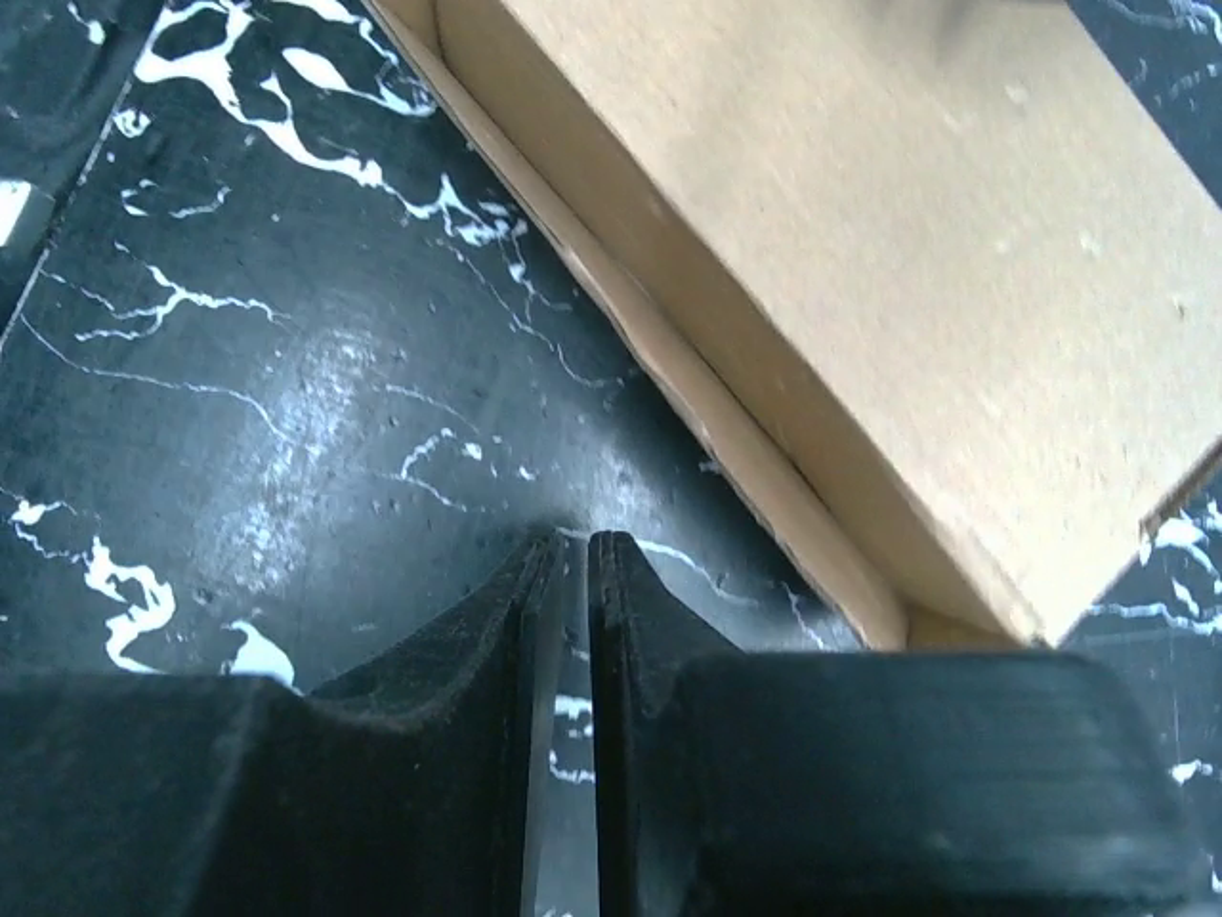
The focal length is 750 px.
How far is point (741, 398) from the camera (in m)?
0.17
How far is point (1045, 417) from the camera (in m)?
0.14
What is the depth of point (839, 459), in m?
0.15
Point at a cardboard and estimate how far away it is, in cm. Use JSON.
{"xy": [898, 243], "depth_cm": 13.9}
